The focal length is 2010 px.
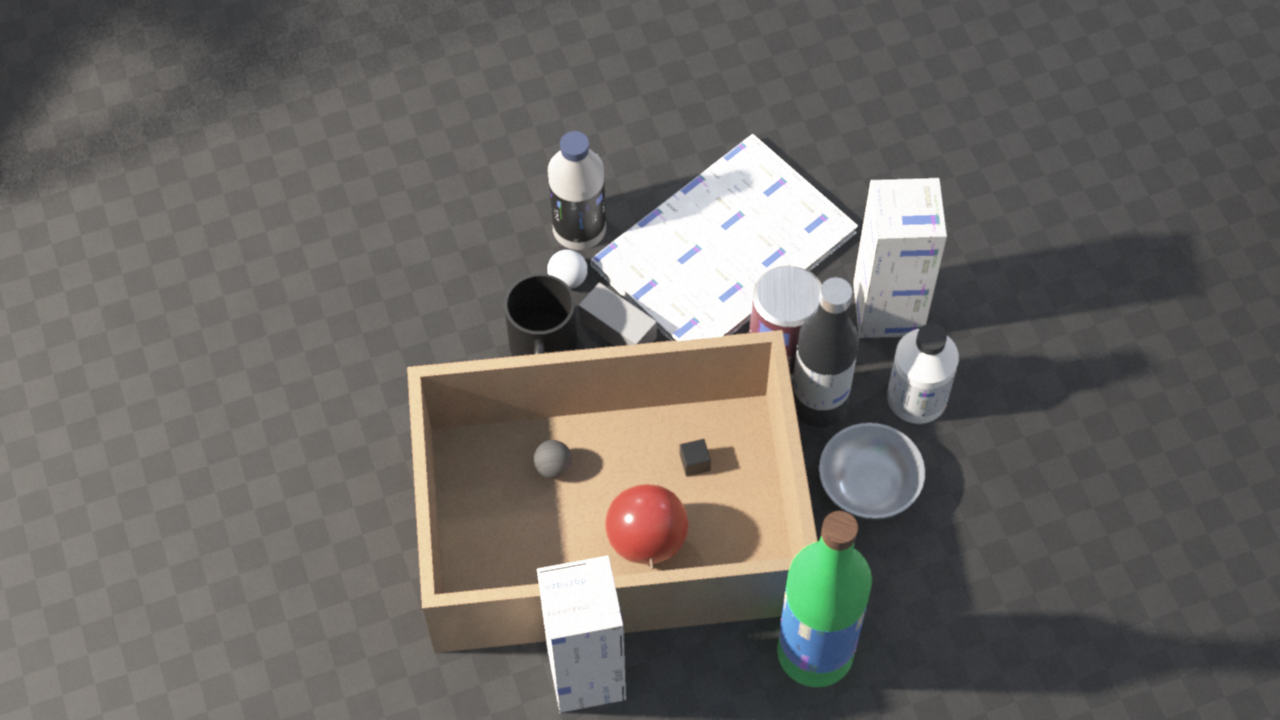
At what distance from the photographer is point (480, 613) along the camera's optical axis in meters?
1.924

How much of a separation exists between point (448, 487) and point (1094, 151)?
83.0cm

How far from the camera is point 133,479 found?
2096 mm

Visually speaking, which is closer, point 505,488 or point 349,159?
point 505,488

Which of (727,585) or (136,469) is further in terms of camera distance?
(136,469)

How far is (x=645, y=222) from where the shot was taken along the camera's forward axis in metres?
2.226

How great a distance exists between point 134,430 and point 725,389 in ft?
2.050

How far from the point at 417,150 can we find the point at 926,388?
0.654m

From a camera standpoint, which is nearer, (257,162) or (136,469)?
(136,469)

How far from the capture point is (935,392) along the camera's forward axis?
6.766 ft

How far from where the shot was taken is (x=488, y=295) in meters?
2.200

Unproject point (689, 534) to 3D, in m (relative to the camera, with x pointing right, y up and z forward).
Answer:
(0.051, -0.179, 2.058)

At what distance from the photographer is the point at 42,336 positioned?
2.179 metres

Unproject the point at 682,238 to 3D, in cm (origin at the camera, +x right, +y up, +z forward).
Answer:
(4.7, 13.4, 221.6)

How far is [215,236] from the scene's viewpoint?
2.239 meters

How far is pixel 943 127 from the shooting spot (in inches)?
90.70

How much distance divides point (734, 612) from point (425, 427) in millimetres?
360
